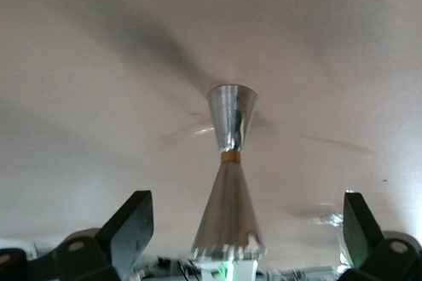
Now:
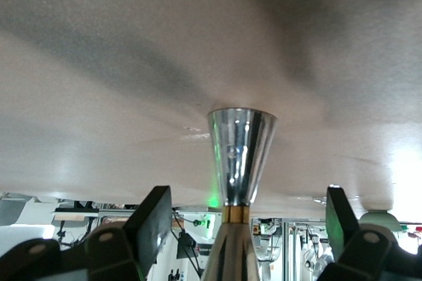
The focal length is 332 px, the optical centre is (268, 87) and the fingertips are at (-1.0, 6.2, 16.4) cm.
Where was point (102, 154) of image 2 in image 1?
[122, 165]
